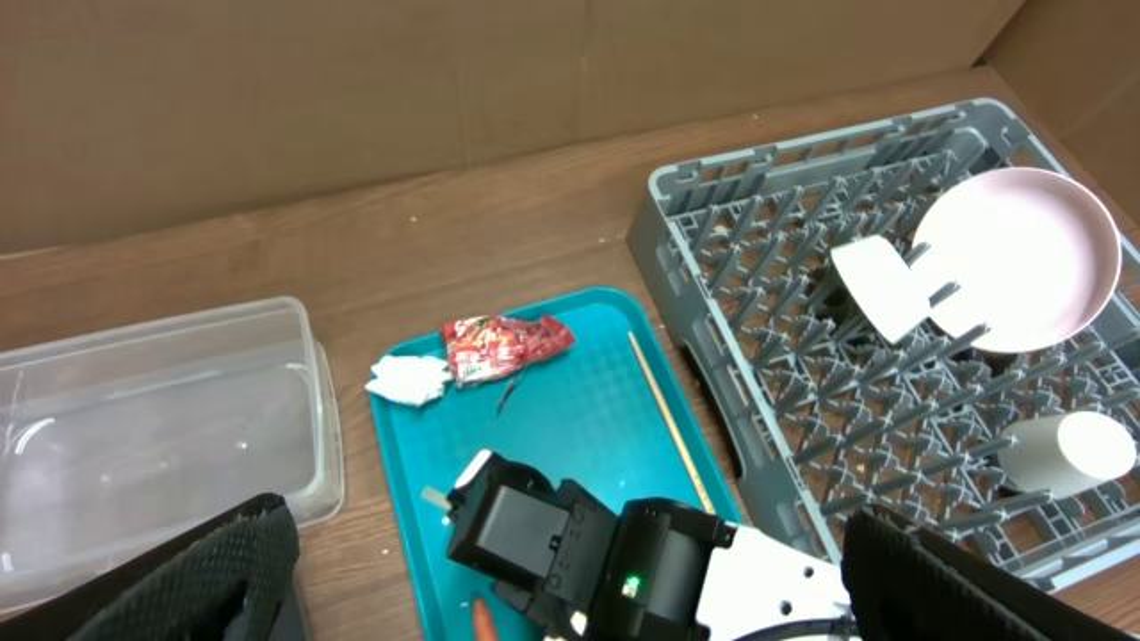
grip width for the red wrapper located at <496, 344> (centimetres)	5.9
the white tissue located at <414, 376> - width (centimetres)	4.8
object length the white tissue located at <414, 376> (centimetres)	7.5
the red wrapper located at <496, 344> len (centimetres)	13.1
viewer distance to the white tissue located at <414, 376> (centimetres)	56.8
